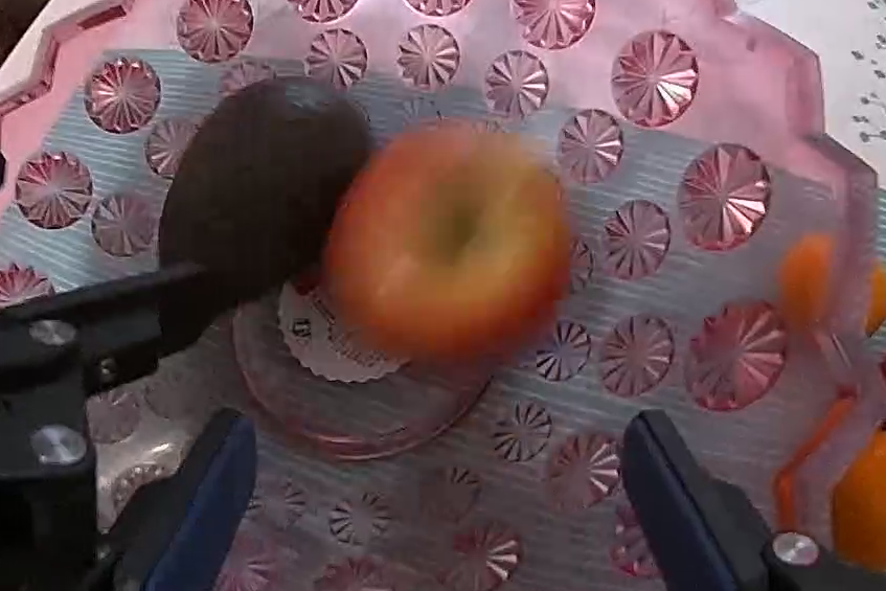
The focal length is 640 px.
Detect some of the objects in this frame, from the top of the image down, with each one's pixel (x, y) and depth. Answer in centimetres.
- dark avocado: [252, 200]; 17.1 cm
- red apple: [452, 242]; 14.5 cm

